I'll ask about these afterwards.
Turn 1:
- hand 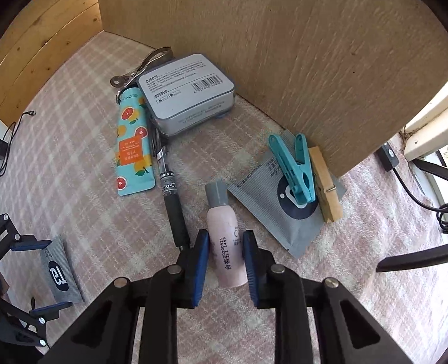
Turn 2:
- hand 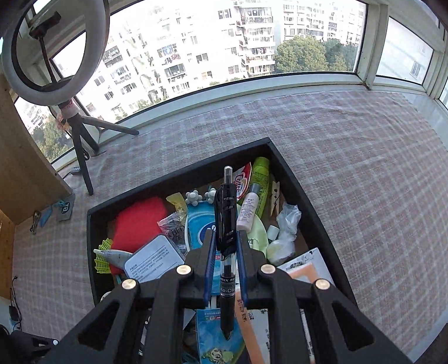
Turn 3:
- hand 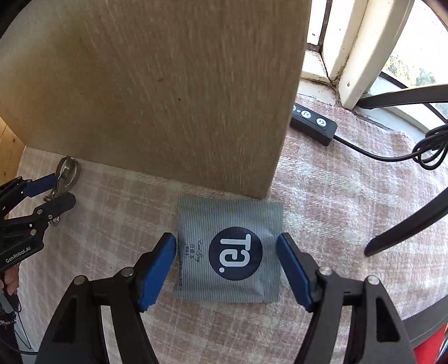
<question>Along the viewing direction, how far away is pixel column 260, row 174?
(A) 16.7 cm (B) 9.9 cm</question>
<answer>B</answer>
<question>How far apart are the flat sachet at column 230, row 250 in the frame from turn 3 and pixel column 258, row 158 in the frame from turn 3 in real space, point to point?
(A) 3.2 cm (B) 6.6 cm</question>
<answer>B</answer>
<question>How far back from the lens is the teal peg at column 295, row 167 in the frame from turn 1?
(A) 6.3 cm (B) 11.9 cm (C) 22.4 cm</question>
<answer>B</answer>
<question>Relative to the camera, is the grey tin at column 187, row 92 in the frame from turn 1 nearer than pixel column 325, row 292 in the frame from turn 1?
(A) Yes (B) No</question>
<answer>B</answer>
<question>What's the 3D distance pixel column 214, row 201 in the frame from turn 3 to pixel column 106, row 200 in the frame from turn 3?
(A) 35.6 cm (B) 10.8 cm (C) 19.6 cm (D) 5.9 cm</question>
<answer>B</answer>
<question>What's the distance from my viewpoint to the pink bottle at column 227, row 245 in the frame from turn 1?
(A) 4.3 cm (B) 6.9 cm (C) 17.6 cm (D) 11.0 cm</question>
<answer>D</answer>
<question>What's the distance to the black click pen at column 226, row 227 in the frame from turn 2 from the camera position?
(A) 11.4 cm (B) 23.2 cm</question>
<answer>A</answer>
